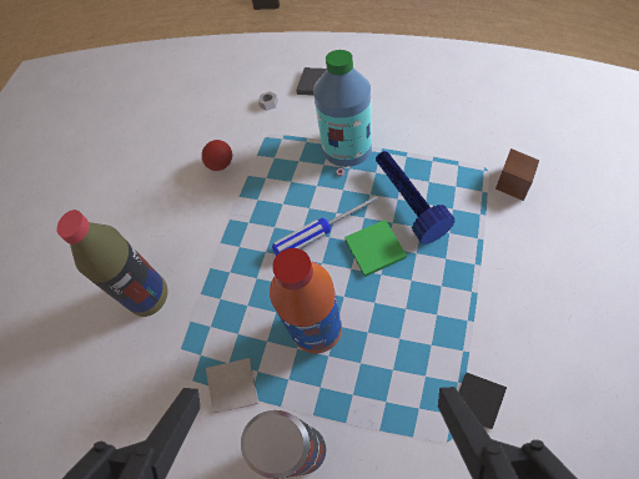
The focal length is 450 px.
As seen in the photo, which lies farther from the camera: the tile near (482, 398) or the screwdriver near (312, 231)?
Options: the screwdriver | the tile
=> the screwdriver
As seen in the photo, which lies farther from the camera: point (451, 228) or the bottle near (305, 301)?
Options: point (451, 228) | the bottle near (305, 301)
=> point (451, 228)
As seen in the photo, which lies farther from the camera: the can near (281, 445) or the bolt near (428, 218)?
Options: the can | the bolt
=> the bolt
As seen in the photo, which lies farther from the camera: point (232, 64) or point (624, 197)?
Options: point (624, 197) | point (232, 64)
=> point (232, 64)
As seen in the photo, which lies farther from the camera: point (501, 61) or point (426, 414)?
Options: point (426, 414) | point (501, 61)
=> point (501, 61)
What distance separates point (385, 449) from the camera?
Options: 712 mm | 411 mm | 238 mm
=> 411 mm
